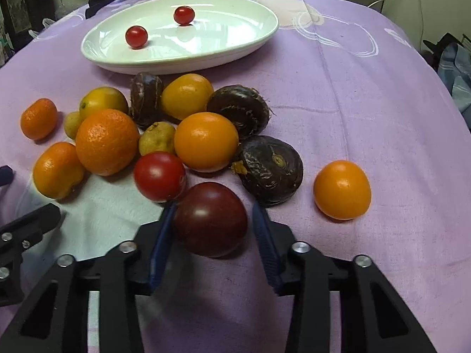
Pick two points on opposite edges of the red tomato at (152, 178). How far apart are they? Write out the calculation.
Physical size ≈ 3.1 cm
Opposite edges: (135, 185), (185, 168)
Apparent size = √((185 - 135)² + (185 - 168)²) = 53 px
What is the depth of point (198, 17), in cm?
29.3
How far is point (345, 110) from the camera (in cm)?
17.5
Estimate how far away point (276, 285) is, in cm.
6.6
